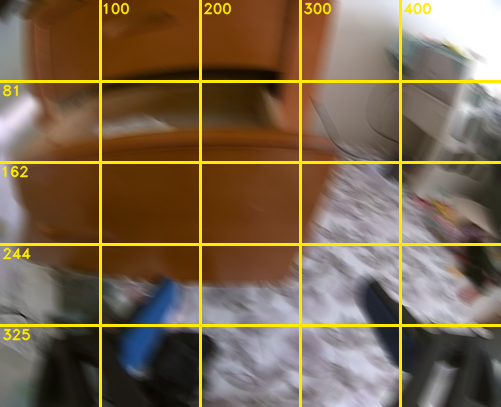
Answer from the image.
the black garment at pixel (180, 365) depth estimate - 18.2 cm
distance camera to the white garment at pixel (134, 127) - 27.1 cm
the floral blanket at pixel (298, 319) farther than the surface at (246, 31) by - 7.9 cm
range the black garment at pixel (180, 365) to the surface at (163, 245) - 15.1 cm
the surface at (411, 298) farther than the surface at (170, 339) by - 9.5 cm
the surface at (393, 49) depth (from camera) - 40.2 cm
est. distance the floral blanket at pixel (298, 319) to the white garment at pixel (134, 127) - 36.4 cm
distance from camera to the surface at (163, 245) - 14.7 cm
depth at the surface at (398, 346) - 5.5 cm
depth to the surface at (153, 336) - 7.6 cm
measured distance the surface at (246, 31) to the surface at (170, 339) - 36.0 cm
